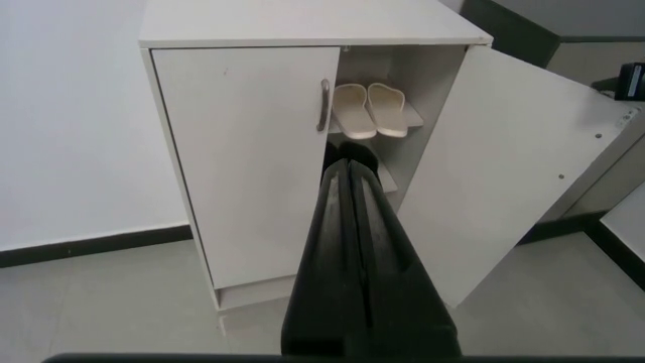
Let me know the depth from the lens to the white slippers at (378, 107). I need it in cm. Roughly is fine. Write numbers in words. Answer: Sixty-seven centimetres.
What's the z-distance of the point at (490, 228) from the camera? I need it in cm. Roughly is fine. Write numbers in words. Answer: Sixty-eight centimetres.
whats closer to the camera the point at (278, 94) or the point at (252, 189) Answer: The point at (278, 94).
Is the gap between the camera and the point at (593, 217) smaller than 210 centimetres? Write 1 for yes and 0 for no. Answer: 1
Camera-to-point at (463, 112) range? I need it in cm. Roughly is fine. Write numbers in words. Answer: Fifty-nine centimetres.
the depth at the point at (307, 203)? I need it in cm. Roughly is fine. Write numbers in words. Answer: Sixty-six centimetres.
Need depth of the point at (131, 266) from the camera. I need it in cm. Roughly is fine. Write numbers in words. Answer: Ninety-six centimetres.
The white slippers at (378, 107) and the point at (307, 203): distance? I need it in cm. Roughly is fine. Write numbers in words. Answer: Twenty-four centimetres.
